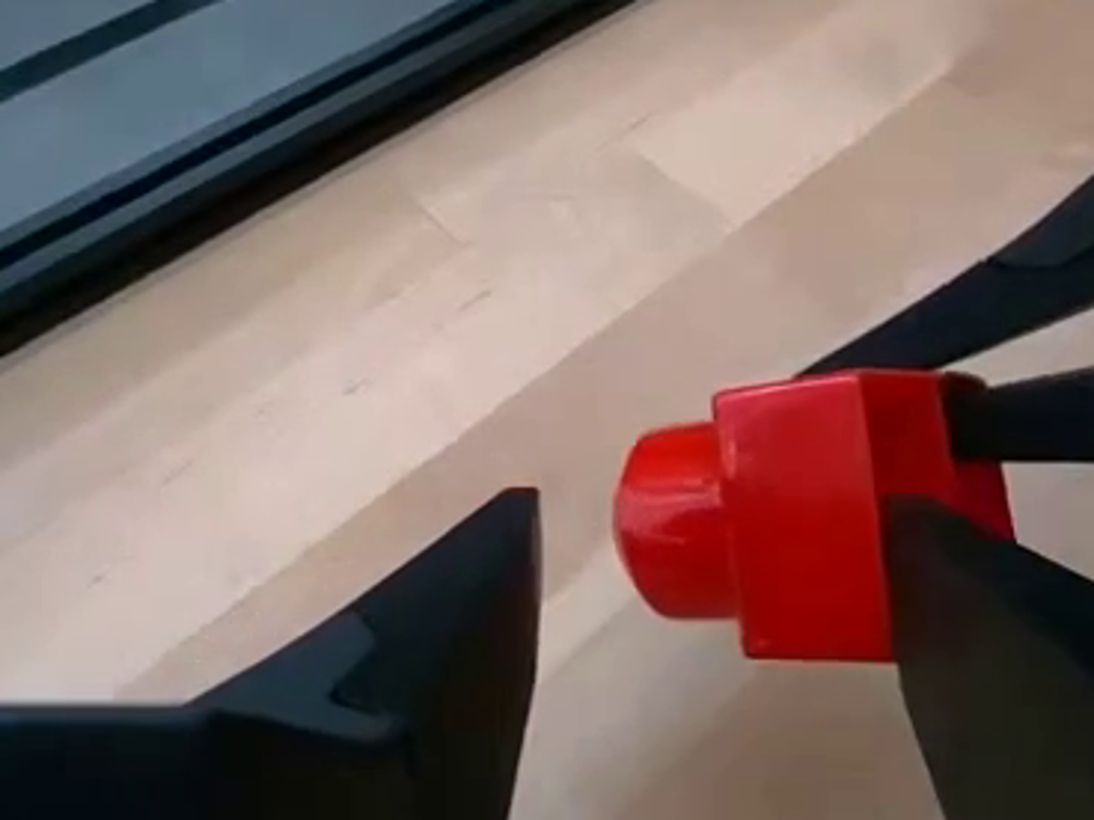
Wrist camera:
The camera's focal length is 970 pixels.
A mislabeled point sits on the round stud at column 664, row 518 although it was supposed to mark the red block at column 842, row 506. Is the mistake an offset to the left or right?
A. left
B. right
A
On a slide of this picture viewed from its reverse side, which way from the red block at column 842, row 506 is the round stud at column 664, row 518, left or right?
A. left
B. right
B
